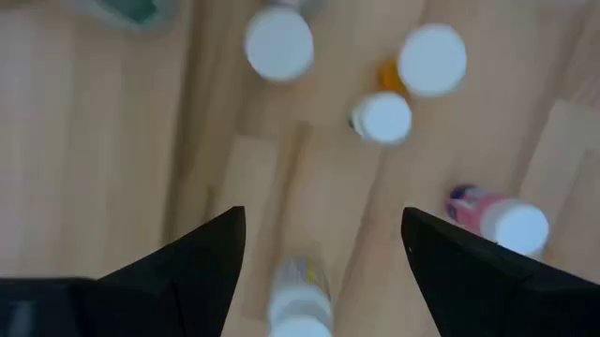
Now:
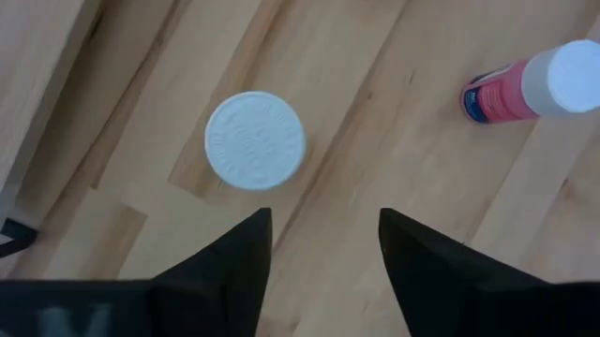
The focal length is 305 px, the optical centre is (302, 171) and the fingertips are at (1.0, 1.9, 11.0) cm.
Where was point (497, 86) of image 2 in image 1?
[467, 216]
